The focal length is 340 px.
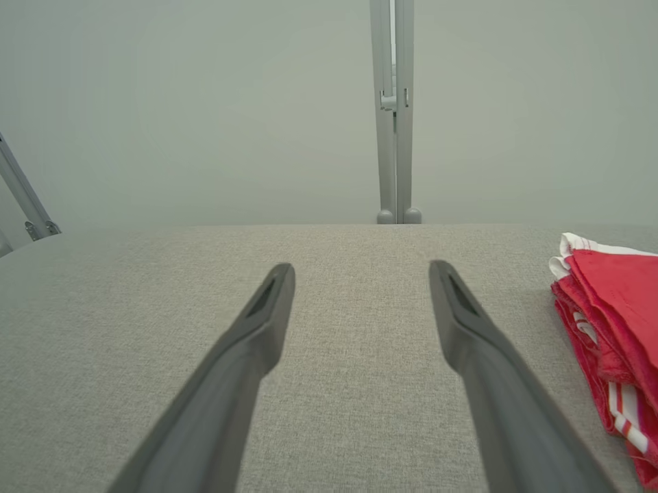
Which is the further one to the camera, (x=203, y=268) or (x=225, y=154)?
(x=225, y=154)

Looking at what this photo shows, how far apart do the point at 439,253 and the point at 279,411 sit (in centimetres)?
24.7

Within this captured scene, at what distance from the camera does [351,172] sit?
0.767 metres

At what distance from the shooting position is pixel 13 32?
74.0 centimetres

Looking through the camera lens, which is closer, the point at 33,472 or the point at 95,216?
the point at 33,472

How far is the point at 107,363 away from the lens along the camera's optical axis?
30.7 centimetres

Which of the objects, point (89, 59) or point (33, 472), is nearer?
point (33, 472)

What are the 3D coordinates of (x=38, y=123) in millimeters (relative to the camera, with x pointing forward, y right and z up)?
(849, -721, 306)

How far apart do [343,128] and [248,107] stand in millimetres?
211

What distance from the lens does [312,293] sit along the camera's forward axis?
35.2cm

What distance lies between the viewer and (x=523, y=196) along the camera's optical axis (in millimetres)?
725

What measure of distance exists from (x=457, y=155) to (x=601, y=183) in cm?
31.5

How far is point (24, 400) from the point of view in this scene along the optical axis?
0.946ft

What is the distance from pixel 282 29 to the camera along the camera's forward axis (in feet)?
2.117

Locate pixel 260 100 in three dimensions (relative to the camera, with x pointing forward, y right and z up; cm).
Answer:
(72.2, -14.4, 31.1)

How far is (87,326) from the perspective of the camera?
0.355 m

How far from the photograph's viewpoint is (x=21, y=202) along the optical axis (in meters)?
0.967

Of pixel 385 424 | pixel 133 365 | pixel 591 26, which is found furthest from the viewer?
pixel 591 26

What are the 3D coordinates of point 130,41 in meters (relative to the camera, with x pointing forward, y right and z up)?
(0.707, -0.413, 0.429)

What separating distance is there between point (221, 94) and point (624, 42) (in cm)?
78.2

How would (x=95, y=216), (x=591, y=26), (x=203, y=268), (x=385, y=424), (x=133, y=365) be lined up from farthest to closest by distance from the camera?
(x=95, y=216), (x=591, y=26), (x=203, y=268), (x=133, y=365), (x=385, y=424)

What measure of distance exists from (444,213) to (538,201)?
206 mm

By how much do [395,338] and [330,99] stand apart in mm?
563
